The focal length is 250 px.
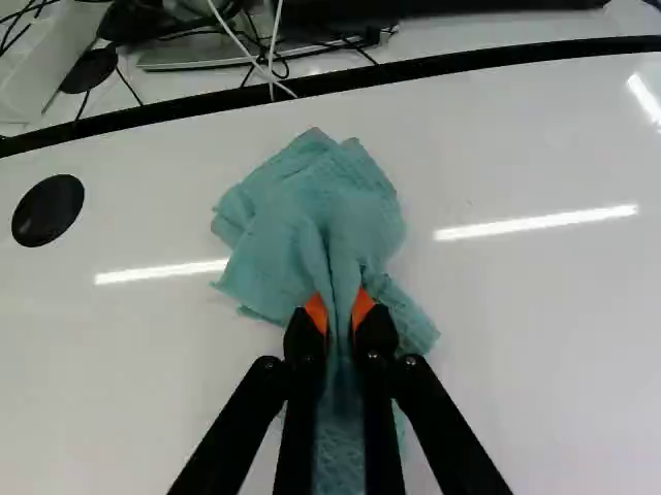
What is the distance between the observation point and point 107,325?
8.50 inches

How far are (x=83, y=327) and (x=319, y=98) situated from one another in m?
0.335

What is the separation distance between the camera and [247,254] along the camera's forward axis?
19.6 cm

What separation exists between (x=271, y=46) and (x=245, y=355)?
0.324 meters

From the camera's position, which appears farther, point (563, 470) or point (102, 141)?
point (102, 141)

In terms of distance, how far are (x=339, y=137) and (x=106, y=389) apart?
315 millimetres

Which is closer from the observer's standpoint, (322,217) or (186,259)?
(322,217)

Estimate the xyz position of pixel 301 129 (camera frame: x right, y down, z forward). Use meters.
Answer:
(-0.044, -0.144, 0.277)

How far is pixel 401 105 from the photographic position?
0.279 meters

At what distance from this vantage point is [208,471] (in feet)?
0.262

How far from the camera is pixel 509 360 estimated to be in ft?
0.616

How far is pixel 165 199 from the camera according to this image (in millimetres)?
257

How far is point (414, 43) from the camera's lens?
303mm

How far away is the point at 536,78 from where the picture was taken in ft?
0.921

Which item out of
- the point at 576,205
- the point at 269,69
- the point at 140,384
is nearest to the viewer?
the point at 140,384

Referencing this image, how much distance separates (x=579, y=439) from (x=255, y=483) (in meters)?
0.231

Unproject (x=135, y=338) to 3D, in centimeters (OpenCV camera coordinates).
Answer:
(-17.7, 7.1, 21.1)

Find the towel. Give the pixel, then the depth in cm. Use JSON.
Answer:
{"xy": [310, 222], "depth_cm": 17.6}
